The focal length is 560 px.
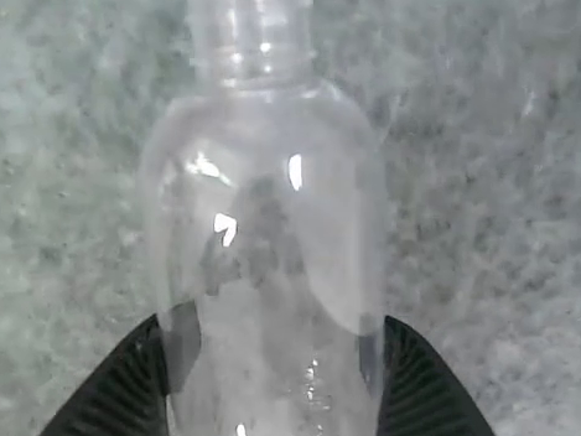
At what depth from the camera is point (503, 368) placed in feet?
0.504

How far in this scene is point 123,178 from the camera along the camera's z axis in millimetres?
135

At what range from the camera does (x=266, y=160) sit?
0.394ft

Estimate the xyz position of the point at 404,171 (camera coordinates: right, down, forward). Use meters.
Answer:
(0.027, -0.011, 0.134)

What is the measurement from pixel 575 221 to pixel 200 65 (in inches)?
3.85

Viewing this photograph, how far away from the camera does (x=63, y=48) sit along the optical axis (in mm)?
126

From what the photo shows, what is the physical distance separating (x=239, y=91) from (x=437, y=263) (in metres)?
0.067

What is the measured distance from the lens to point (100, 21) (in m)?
0.124

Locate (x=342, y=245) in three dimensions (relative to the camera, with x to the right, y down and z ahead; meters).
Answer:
(0.012, 0.006, 0.127)

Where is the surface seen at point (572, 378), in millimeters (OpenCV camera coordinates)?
(79, 45, 154)

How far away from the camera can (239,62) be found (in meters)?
0.116

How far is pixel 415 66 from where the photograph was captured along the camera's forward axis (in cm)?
12.6

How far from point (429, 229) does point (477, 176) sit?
17mm

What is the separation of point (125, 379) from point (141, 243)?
42 millimetres

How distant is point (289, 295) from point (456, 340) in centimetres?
5.4

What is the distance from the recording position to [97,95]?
0.129 metres

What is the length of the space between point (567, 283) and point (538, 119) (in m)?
0.045

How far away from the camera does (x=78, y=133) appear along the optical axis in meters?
0.132
